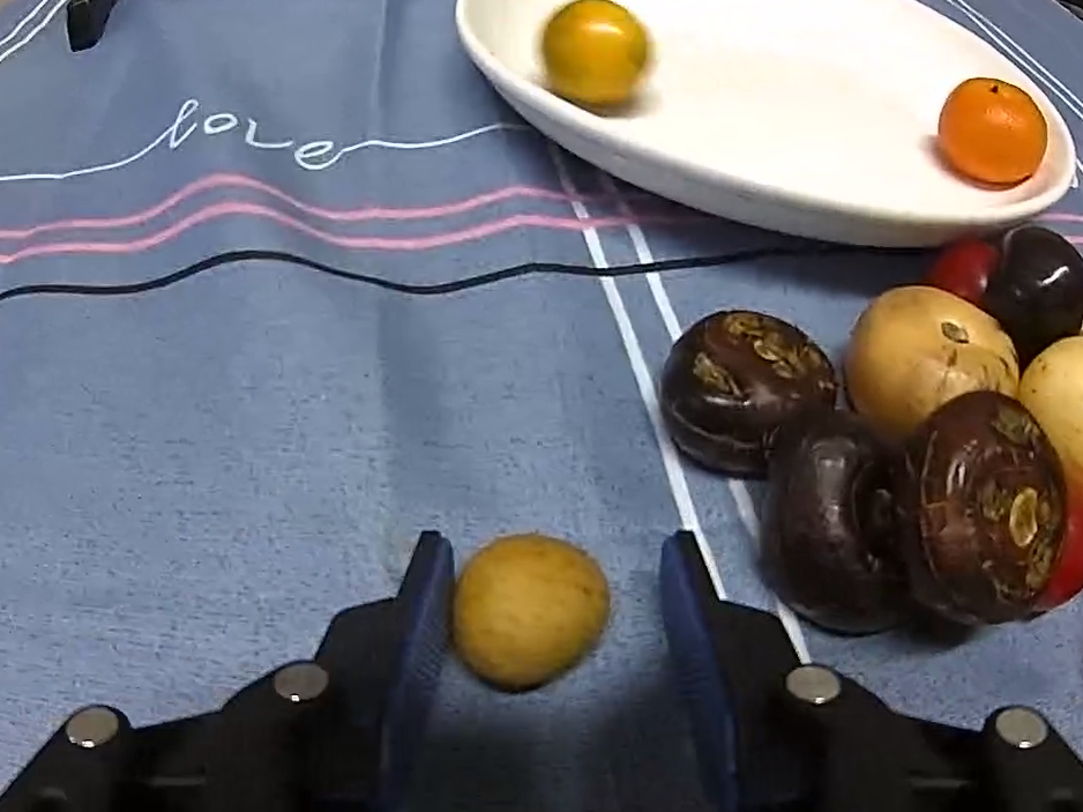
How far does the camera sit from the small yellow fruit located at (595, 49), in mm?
Roughly 222 mm

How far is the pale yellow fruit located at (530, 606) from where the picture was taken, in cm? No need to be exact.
Roughly 11 cm

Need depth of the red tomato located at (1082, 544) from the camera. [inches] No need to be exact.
Roughly 5 in

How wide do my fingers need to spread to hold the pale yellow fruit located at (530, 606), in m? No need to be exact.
Roughly 0.03 m

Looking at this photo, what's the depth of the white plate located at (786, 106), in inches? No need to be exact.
Roughly 10 in

